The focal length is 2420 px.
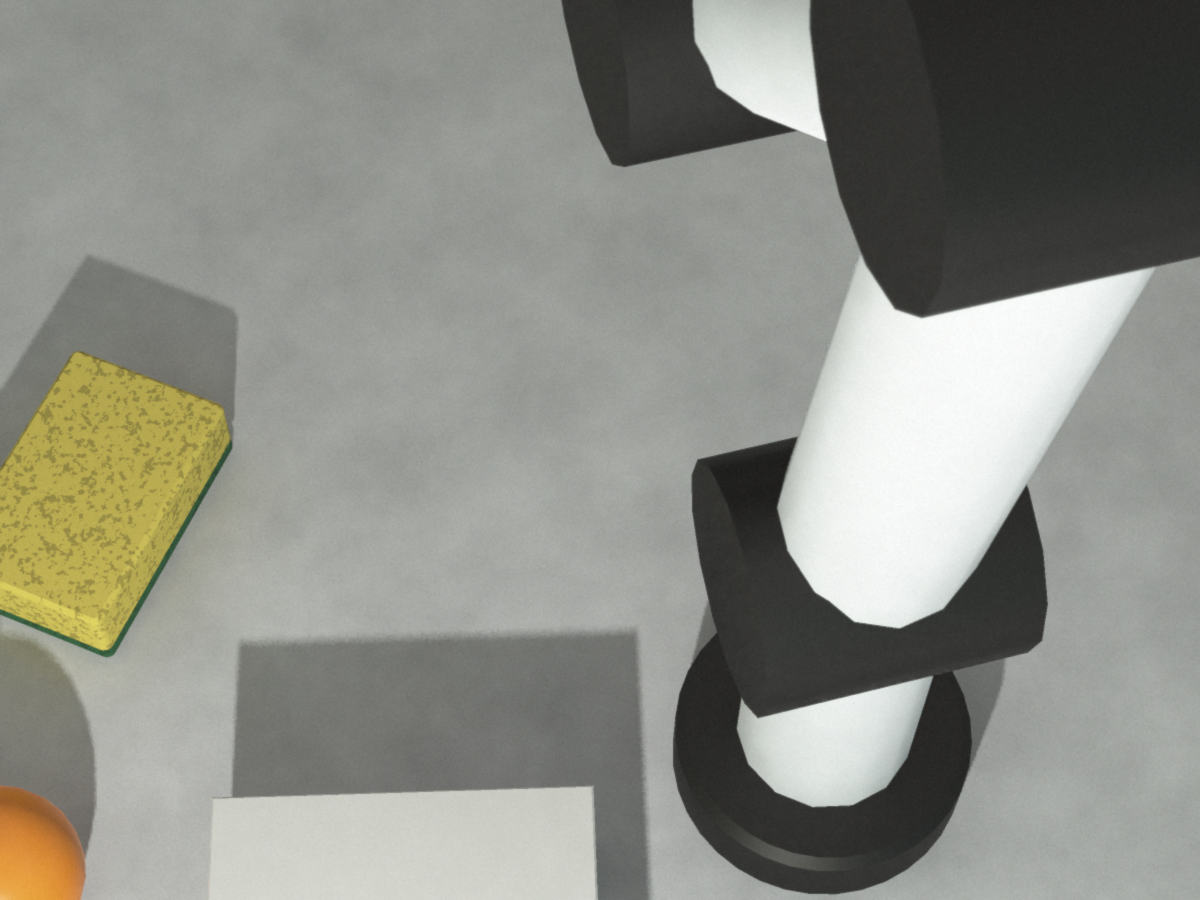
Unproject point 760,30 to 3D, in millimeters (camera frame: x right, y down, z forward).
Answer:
(40, -105, 603)

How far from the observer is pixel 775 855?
92.7cm

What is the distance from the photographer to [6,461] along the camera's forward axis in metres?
1.007

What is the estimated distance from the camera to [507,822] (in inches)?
35.82

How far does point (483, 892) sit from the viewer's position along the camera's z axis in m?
0.896

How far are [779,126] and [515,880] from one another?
1.121 feet

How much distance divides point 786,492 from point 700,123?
5.70 inches

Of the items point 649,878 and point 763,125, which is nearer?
point 763,125

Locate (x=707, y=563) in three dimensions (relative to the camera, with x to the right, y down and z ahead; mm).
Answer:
(38, 40, 845)

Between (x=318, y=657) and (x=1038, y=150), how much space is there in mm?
580

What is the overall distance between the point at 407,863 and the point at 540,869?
50 millimetres

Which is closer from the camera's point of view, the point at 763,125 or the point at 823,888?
the point at 763,125

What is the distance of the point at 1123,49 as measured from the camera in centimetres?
47.7

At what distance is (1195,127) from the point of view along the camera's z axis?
48.4 centimetres

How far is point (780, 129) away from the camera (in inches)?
26.97

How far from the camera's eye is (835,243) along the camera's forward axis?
1106 millimetres

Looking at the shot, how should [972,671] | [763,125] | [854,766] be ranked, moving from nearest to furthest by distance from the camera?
[763,125]
[854,766]
[972,671]
